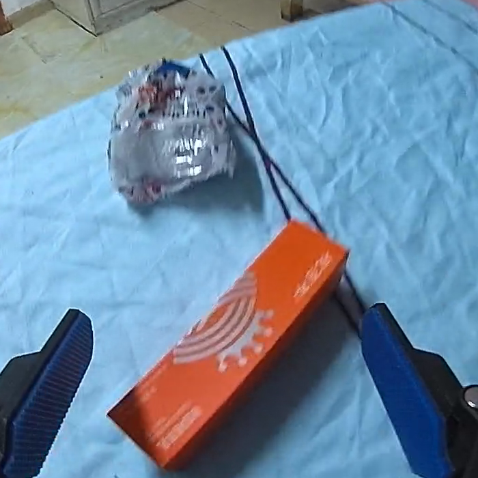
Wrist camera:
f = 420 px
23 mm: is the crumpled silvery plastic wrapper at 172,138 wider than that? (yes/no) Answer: Yes
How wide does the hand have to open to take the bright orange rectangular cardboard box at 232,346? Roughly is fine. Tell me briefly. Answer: roughly 24 mm
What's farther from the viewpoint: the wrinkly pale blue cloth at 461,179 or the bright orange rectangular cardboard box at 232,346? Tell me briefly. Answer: The wrinkly pale blue cloth is the more distant one.
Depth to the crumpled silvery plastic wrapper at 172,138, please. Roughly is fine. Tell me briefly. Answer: 177 mm from the camera.
